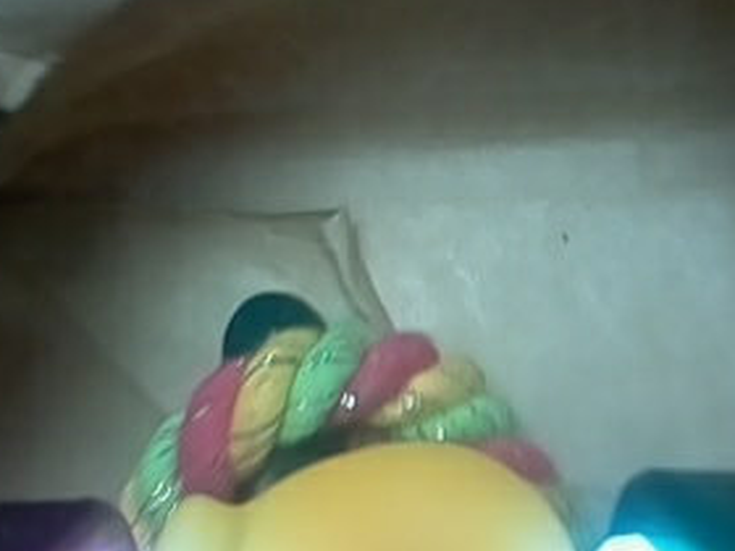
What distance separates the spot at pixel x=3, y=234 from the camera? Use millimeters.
187 mm
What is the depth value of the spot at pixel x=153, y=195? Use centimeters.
18.5 cm
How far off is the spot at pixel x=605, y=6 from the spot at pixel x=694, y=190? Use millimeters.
41 mm
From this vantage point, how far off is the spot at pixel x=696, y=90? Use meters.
0.170 m
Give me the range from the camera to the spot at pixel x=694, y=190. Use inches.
6.8 in
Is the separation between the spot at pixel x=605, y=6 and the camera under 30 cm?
yes
